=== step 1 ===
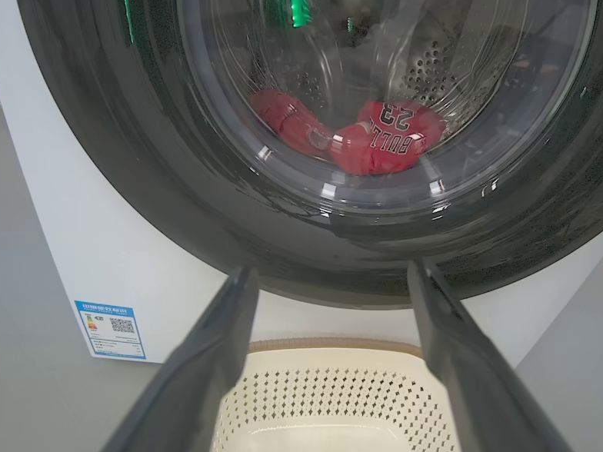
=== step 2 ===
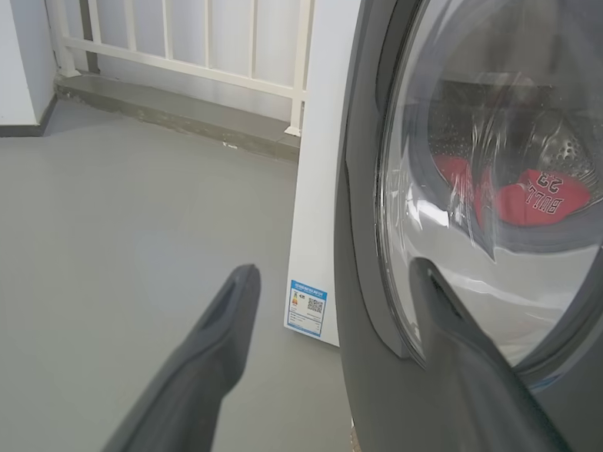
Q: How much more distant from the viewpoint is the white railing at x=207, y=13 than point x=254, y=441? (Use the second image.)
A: 630 mm.
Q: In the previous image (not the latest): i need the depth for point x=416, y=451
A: 455 mm.
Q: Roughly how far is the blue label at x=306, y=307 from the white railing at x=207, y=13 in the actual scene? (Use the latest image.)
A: 1006 mm.
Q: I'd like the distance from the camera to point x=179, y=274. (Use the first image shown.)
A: 407 mm.
